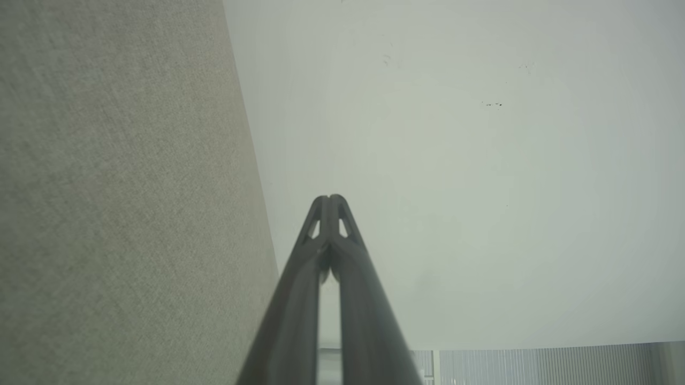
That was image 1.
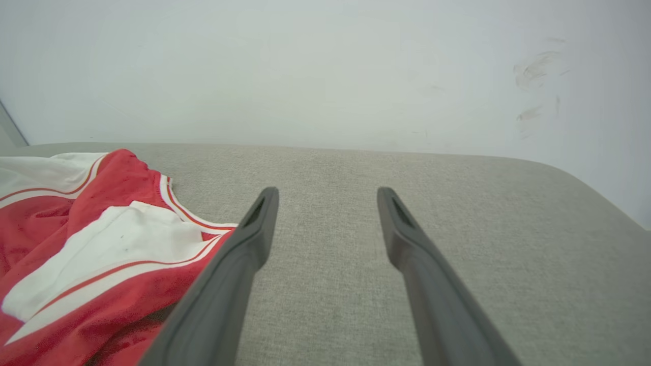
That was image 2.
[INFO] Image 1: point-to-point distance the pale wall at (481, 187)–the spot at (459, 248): 19.5 cm
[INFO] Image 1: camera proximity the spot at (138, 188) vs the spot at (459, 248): the spot at (138, 188)
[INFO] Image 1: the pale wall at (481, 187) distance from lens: 61.9 cm
